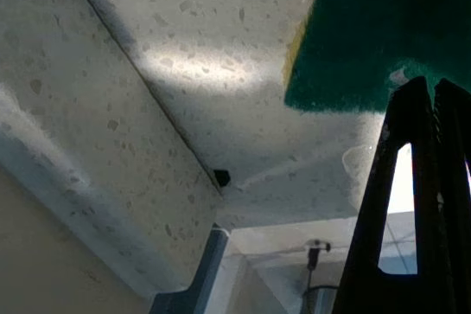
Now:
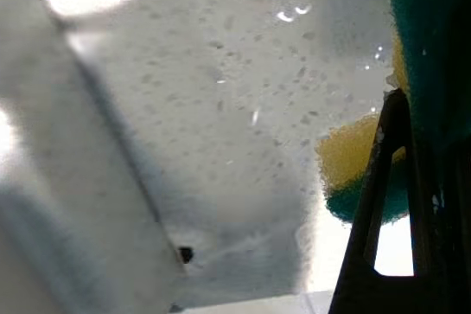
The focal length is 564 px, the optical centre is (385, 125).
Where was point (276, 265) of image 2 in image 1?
[322, 190]
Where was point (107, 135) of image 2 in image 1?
[114, 52]
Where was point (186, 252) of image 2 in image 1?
[221, 175]
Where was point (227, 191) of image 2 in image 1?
[260, 112]
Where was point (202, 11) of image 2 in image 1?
out of view
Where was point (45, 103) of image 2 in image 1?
[25, 21]
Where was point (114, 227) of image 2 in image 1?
[133, 160]
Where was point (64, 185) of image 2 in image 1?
[63, 119]
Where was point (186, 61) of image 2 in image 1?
out of view
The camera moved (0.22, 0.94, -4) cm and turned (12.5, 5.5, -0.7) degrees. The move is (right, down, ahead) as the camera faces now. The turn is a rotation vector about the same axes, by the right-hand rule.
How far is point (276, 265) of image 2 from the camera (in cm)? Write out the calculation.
Same point in image 1: (322, 190)
Lens distortion: small
Corrected for the turn = (322, 190) rotated by (-12.5, -5.5, 0.7) degrees = (260, 321)
Shift in y = 321 - 265 = 56 px
Pixels from centre = 321 - 125 = 196 px
Depth = (focal length · move down - pixels from centre · move ahead) / shift = (564 · 0.94 - 196 · (-4)) / 56 = (530.16 - (-784)) / 56 = 1314.16 / 56 = 23.5 cm
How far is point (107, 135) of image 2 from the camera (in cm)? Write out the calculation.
Same point in image 1: (114, 52)
Lens distortion: small
Corrected for the turn = (114, 52) rotated by (-12.5, -5.5, 0.7) degrees = (46, 171)
Shift in x = 46 - 107 = -61 px
Pixels from centre = 46 - 385 = -339 px
Depth = (focal length · move right - pixels from centre · move ahead) / shift = (564 · 0.22 - (-339) · (-4)) / (-61) = (124.08 - 1356) / (-61) = -1231.92 / (-61) = 20.2 cm
